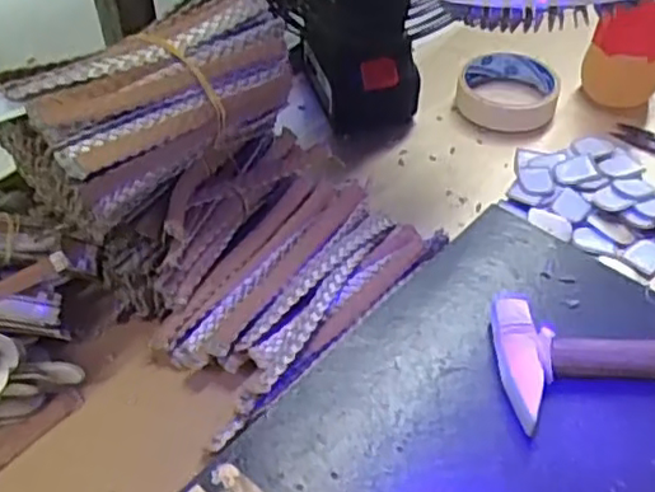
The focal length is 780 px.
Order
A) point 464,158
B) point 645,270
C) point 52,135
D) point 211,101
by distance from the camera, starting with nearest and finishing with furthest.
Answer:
point 52,135 → point 211,101 → point 645,270 → point 464,158

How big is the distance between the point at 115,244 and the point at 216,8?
167 mm

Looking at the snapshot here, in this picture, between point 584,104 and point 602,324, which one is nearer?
point 602,324

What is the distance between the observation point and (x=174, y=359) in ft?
1.598

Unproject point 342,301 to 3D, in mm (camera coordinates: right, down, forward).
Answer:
(10, 37, 513)

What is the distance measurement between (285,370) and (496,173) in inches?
10.10

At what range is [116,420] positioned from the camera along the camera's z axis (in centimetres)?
46.5

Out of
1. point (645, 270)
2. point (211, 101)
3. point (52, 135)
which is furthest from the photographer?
point (645, 270)

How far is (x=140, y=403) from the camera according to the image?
47.1 centimetres

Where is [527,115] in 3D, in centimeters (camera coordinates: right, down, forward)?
(16.7, -10.9, 65.1)

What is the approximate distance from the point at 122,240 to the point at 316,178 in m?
0.149

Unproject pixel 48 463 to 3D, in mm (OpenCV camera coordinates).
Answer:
(-158, 123, 447)

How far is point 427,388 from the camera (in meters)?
0.455

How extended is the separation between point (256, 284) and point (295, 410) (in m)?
0.106

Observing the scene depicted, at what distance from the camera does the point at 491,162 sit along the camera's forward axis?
63.0 cm

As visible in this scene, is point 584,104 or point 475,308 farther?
point 584,104

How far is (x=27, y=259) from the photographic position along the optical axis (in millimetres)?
503

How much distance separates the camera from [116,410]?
469mm

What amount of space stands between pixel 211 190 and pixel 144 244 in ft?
0.227

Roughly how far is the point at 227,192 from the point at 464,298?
0.179 m

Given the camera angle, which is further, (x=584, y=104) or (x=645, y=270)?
(x=584, y=104)

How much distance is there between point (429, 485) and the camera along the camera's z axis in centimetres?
41.4

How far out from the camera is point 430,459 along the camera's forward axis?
425 mm
